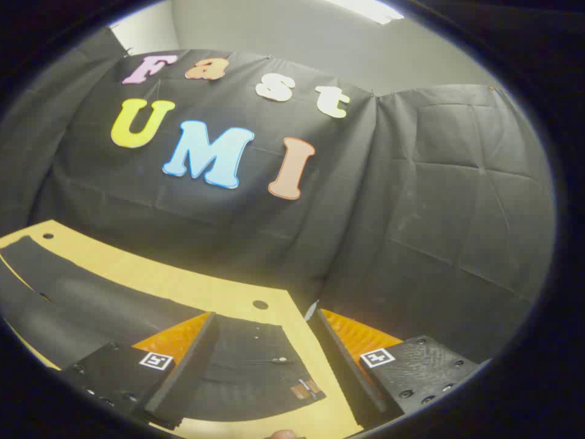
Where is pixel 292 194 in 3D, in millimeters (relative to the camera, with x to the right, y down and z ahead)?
(0, -126, 851)

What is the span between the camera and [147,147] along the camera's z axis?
0.610 m

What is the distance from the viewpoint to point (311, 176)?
2.875 ft

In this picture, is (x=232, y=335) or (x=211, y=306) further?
(x=211, y=306)

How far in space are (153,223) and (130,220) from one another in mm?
122

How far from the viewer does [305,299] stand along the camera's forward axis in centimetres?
94.0

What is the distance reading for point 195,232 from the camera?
2.364ft

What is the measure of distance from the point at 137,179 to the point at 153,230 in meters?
0.264

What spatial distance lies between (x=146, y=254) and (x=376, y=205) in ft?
3.377

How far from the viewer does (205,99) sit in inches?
26.48

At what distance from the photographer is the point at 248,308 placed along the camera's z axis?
1.663ft

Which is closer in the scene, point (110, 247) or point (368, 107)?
point (110, 247)

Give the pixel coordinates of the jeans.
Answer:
(77, 299)

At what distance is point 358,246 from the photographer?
809 millimetres

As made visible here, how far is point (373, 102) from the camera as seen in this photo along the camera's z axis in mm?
968

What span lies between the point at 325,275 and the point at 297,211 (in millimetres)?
394

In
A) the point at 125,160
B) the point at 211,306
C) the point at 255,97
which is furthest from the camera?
the point at 255,97

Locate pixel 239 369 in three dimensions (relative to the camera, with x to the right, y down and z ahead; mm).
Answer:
(-79, 294, 234)
